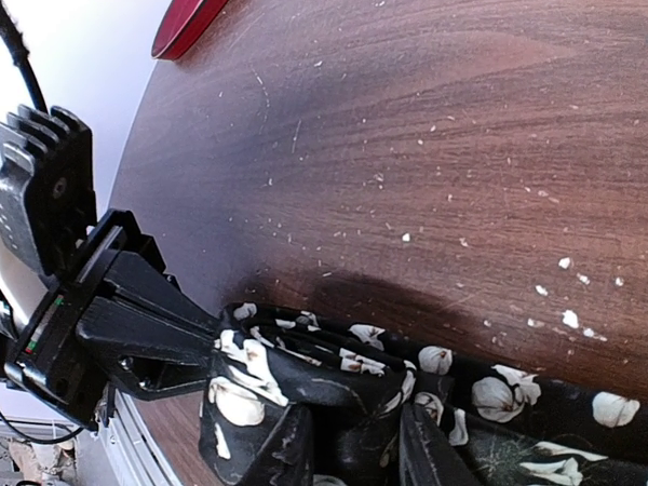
Say whether the arm needs to shift left or right to align with the fabric at (315, 400).
left
Is the fabric at (315, 400) higher or lower than the gripper's aim point in the wrist camera, and by what distance? Answer in millimetres. Number only. Positive means down.
-9
